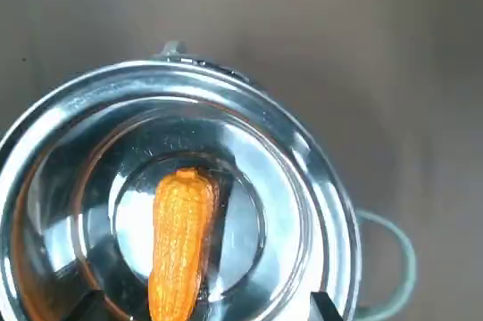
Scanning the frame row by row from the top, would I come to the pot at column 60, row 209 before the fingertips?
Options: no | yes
yes

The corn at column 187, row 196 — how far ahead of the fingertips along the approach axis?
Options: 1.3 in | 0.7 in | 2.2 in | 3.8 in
3.8 in

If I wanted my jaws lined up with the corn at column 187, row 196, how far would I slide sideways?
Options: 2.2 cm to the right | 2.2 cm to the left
2.2 cm to the left

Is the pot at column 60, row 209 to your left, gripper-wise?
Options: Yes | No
Yes

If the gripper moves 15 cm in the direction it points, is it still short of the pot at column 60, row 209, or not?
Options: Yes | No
No

